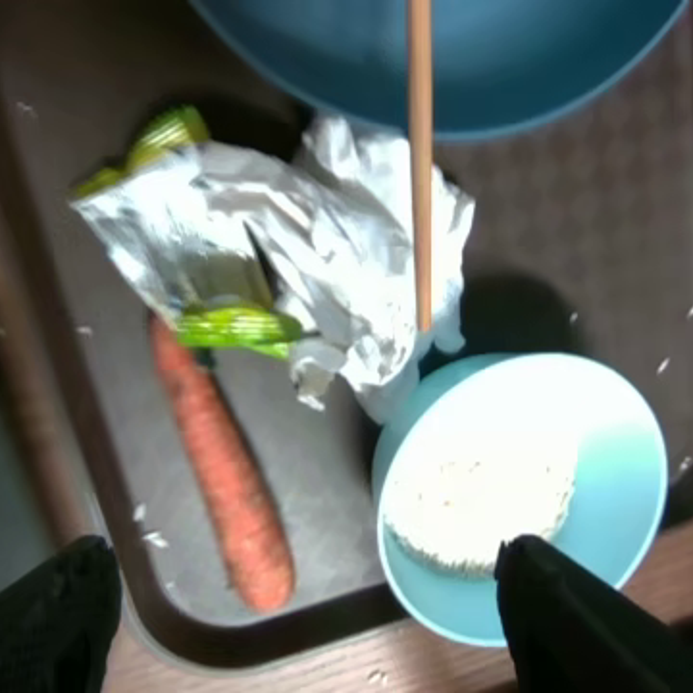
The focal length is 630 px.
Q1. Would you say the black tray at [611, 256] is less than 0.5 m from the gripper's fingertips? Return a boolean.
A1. True

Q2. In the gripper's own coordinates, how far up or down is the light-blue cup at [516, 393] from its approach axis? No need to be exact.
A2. Down 0.06 m.

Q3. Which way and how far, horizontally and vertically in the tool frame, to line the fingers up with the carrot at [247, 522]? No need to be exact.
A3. Left 0.02 m, down 0.09 m.

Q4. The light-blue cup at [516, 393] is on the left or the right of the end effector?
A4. Right.

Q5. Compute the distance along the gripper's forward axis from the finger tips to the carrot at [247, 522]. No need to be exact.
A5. 0.12 m.

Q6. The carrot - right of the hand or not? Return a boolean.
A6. False

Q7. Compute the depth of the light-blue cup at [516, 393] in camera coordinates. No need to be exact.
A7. 0.25 m.

